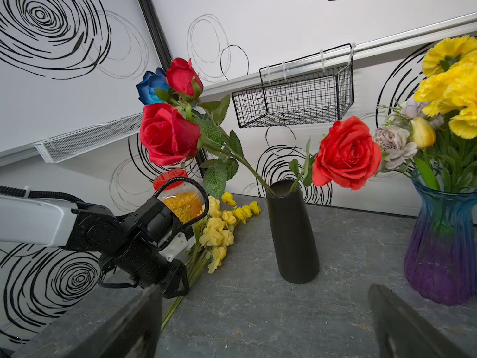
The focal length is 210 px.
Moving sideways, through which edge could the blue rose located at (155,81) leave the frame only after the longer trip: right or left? right
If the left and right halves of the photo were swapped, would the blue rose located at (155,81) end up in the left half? no
